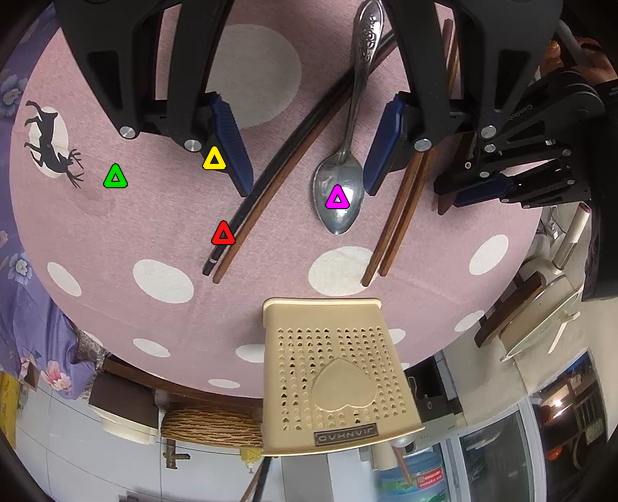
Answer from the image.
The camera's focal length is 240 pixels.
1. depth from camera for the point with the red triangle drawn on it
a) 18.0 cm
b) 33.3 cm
a
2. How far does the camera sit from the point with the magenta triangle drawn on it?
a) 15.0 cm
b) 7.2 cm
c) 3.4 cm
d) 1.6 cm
a
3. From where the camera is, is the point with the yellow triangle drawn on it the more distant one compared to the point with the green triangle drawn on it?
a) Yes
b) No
b
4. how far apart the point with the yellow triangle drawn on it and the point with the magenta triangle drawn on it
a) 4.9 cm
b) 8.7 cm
b
